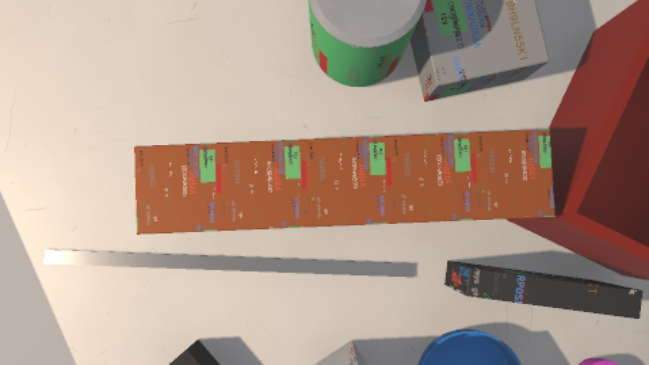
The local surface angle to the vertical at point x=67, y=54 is 90 deg.
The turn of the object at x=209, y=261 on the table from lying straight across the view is 2 deg.
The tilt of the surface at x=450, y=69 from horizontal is 0 deg.
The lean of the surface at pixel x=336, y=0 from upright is 90 deg.
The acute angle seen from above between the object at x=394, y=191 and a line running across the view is 2 deg.
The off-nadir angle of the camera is 4 deg.
